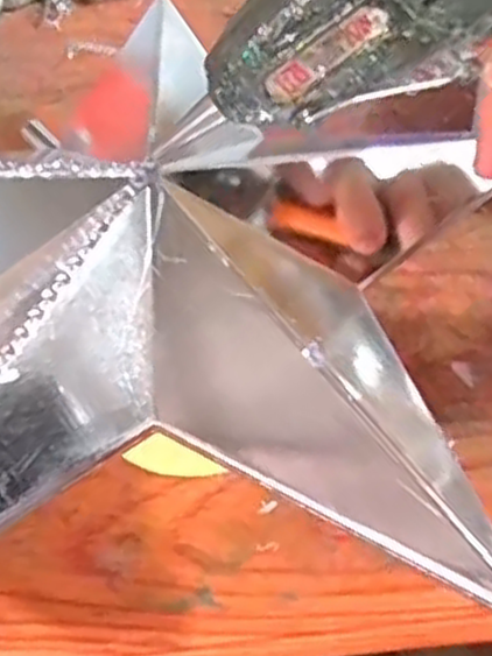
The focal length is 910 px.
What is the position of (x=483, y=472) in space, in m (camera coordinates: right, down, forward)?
(0.076, 0.046, 0.300)

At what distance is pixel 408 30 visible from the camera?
0.19m

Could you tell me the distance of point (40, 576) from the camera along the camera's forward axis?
29.0cm

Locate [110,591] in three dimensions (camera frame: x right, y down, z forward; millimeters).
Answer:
(-41, 79, 286)

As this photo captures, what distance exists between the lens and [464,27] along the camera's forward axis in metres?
0.19

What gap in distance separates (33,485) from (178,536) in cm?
8.5

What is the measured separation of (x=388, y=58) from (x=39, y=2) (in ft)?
1.11

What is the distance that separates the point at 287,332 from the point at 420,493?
0.05 meters

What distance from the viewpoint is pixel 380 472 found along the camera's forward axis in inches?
8.54

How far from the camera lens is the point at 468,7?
18.8cm

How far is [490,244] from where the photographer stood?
1.176ft

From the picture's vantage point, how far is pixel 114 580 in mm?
287

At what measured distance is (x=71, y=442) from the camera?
228 millimetres

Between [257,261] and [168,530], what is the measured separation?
0.10 meters

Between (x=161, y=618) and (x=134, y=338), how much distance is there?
0.308 feet

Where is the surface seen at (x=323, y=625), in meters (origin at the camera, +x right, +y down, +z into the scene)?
(0.023, 0.088, 0.283)

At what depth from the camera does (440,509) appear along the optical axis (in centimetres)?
21.3
